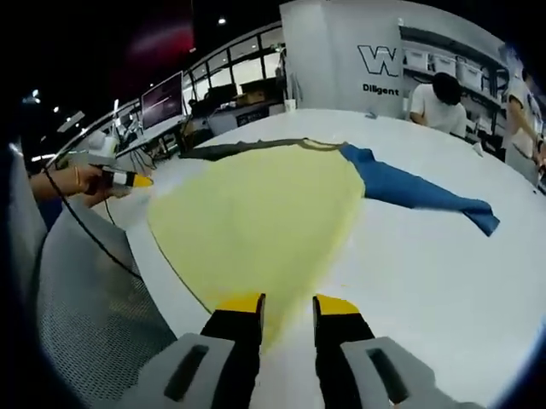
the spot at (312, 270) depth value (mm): 173
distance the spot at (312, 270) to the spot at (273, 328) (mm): 69
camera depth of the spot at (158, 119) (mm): 658
